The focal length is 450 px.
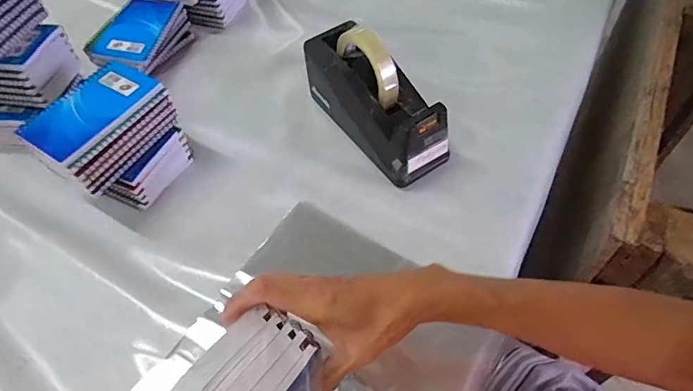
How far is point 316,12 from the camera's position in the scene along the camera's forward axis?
0.747m

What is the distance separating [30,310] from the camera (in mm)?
448

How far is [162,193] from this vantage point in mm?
544

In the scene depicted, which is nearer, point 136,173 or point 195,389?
point 195,389

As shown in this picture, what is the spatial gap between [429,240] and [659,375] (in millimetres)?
230

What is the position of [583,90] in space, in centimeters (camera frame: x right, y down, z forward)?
(34.8, -15.4, 66.4)

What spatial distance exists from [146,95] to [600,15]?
2.211 feet

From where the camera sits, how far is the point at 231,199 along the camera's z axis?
21.19 inches

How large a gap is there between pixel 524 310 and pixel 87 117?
452mm

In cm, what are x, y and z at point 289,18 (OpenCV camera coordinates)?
(-9.3, -29.0, 74.1)

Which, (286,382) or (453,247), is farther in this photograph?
(453,247)

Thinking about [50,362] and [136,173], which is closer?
[50,362]

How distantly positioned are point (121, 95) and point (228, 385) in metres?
0.344

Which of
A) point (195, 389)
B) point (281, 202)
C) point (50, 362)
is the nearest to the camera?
point (195, 389)

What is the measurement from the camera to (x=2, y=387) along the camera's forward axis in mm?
432

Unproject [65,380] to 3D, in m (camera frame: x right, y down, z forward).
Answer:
(-0.252, 0.166, 0.405)

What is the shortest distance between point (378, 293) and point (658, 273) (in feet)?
1.295

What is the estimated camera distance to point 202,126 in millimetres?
603

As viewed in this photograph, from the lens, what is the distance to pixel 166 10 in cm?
68.6

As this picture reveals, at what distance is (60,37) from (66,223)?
0.796ft

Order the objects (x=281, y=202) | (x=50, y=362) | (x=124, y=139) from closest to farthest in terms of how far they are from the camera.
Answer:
1. (x=50, y=362)
2. (x=124, y=139)
3. (x=281, y=202)

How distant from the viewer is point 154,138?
504 mm

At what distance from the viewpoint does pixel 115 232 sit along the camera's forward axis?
1.705 feet
